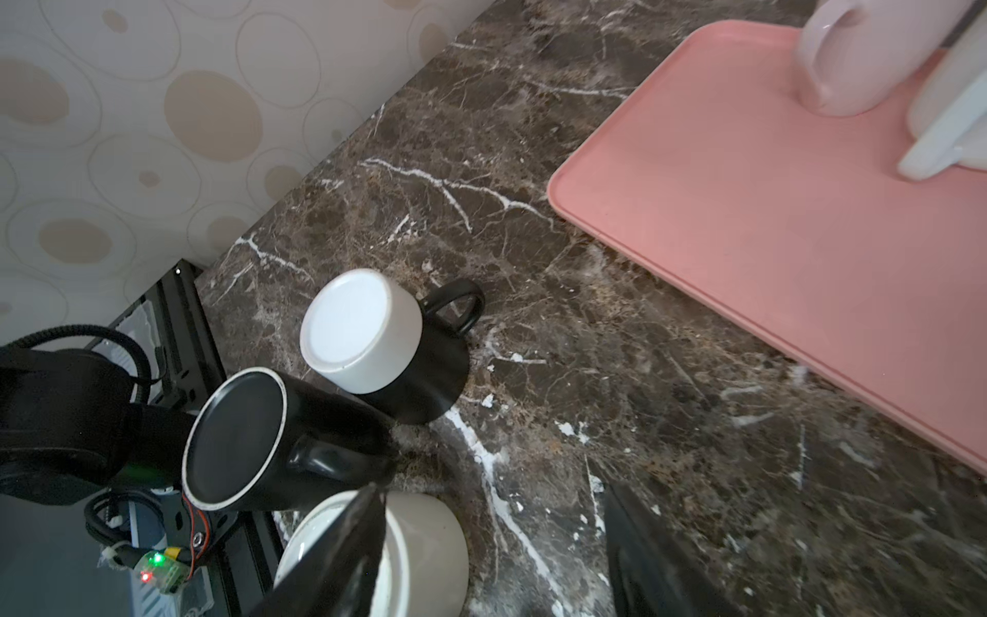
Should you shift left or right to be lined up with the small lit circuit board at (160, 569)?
Left

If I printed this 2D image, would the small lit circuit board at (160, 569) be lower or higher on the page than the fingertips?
Lower

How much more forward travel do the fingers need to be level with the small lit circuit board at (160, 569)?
9.5 cm

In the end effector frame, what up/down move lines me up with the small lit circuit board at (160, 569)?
Down 20.8 cm

